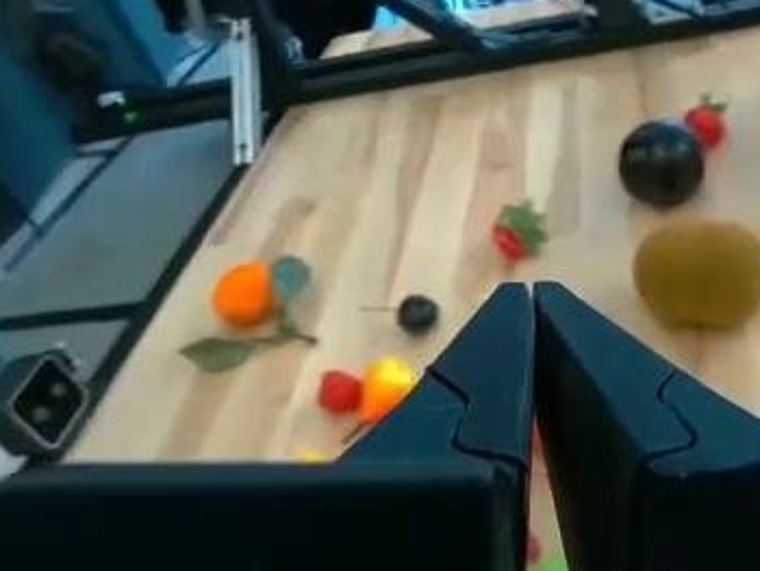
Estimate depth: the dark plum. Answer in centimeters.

Roughly 46.7 cm.

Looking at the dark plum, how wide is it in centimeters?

Roughly 5.5 cm.

